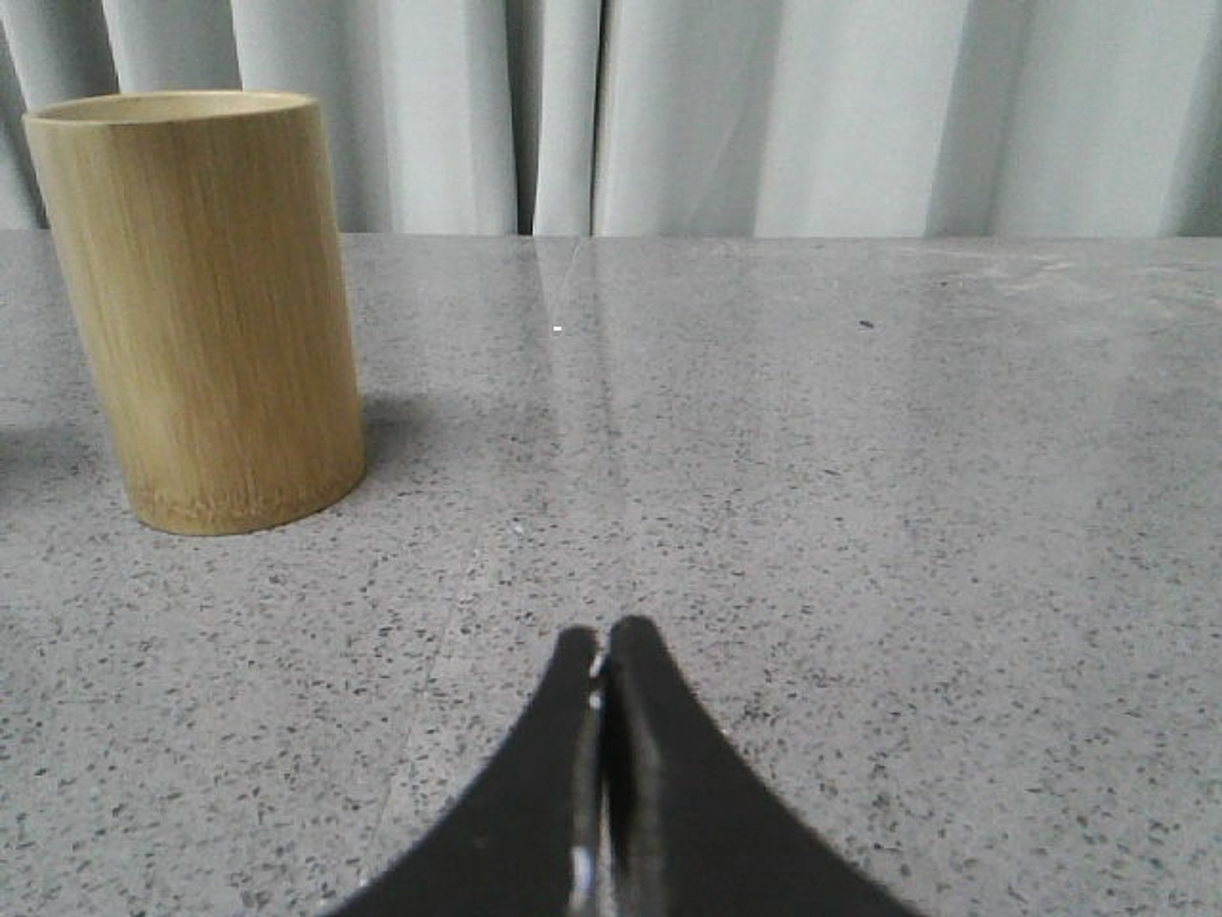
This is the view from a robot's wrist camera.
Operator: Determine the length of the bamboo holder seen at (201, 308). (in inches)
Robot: 5.8in.
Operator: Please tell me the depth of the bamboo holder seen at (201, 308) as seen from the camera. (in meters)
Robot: 0.270m.
